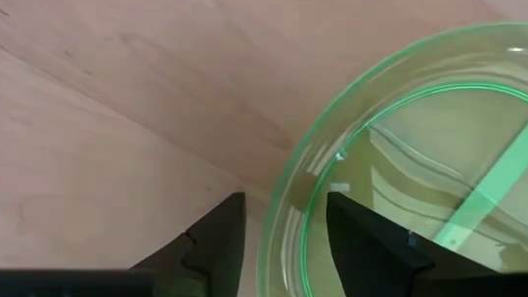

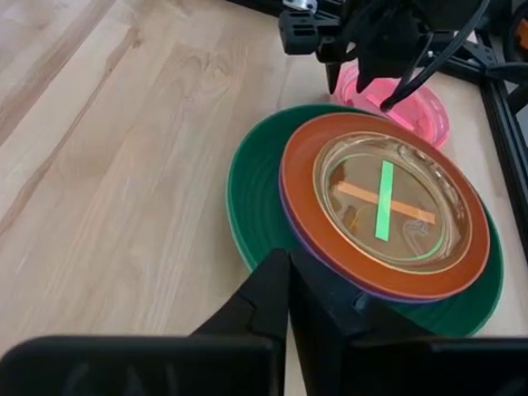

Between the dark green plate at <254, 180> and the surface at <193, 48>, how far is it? Around 22.8 centimeters
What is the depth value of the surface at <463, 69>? Around 54.5 centimeters
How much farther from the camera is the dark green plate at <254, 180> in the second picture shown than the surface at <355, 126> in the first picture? 20.1 centimeters
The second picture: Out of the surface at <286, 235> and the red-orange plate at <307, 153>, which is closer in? The surface at <286, 235>
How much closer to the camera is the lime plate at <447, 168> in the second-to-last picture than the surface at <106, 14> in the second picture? 31.7 centimeters
